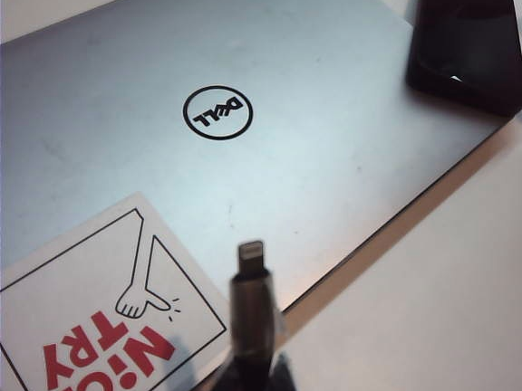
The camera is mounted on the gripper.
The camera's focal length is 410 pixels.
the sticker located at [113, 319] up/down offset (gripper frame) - down 0.053 meters
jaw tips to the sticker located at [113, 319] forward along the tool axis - 0.071 meters
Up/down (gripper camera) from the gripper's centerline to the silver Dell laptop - up
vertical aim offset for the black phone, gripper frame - up 0.030 meters
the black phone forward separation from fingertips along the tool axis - 0.229 meters
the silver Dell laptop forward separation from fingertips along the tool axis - 0.180 meters
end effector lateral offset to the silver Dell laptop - left 0.017 meters
